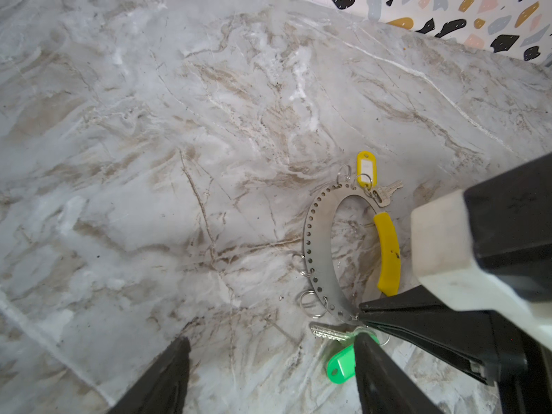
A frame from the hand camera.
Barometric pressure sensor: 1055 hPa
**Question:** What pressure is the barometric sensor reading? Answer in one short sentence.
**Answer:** The barometric sensor reads 1055 hPa.

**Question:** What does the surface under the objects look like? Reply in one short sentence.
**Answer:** It is a grey and white marble-patterned surface with brownish veins.

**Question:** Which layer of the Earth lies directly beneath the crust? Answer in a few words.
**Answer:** The mantle

**Question:** How far to the side of the end effector does the yellow key at (386, 191) lie? Answer in a sentence.
**Answer:** I'd say 5in right.

**Question:** Are the gripper and the green key at (328, 331) aligned to within 1.6in? Yes or no?
**Answer:** no

**Question:** Along the gripper's axis, how far is the yellow key at (386, 191) ahead of the jaws? Tell me briefly.
**Answer:** 7in along the approach axis.

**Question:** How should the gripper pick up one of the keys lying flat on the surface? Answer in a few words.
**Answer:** Pinch its tag or ring gently

**Question:** please estimate depth for the green key at (328, 331)
Answer in a sentence.
**Answer:** It's 8in away.

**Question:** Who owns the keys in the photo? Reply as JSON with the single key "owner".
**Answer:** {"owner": "can't tell from the photo"}

